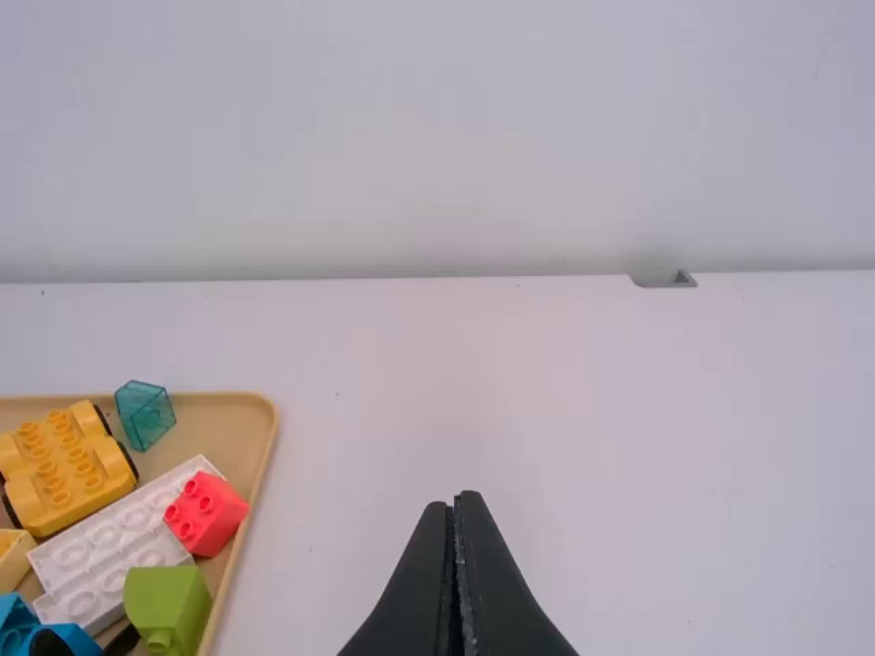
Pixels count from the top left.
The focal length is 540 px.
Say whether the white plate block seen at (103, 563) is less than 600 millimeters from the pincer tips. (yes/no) yes
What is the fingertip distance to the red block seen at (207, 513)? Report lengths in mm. 239 millimeters
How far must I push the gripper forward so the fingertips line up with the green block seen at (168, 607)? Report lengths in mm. 86 millimeters
